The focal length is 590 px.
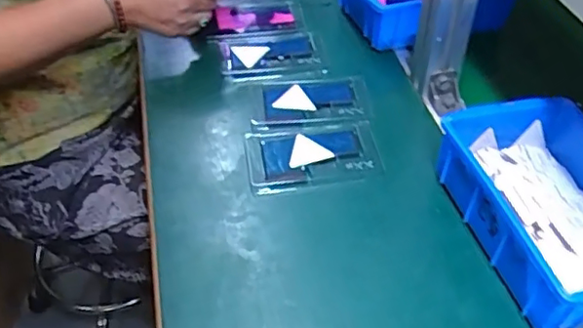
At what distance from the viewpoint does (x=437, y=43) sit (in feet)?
1.969

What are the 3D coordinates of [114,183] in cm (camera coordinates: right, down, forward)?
(-23.8, 2.6, 79.3)

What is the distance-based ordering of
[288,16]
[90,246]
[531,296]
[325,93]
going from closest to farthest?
[531,296] < [325,93] < [288,16] < [90,246]

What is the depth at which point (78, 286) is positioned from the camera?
4.328 ft

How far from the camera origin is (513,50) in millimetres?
762

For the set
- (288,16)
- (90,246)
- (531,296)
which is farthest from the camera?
(90,246)

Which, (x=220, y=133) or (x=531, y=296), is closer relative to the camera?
(x=531, y=296)

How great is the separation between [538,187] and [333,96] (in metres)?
0.234

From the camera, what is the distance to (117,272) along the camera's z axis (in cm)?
84.5

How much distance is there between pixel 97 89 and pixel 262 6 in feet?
0.794

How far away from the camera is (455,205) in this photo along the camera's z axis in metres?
0.534

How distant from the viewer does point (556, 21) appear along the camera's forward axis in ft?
2.341

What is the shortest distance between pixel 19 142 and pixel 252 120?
35.3 cm

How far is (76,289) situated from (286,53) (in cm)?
88.9

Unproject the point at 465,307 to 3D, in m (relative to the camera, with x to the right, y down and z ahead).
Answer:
(0.137, 0.113, 0.464)

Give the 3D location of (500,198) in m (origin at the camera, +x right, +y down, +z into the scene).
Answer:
(0.166, 0.027, 0.467)

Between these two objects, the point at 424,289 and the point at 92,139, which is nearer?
the point at 424,289

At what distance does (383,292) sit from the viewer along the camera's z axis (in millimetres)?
470

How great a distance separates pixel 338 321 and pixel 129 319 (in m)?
0.830

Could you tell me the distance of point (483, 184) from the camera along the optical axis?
48.6 cm

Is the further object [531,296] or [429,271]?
[429,271]

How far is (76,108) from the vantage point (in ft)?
2.567

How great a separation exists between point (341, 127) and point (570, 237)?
24.1 centimetres
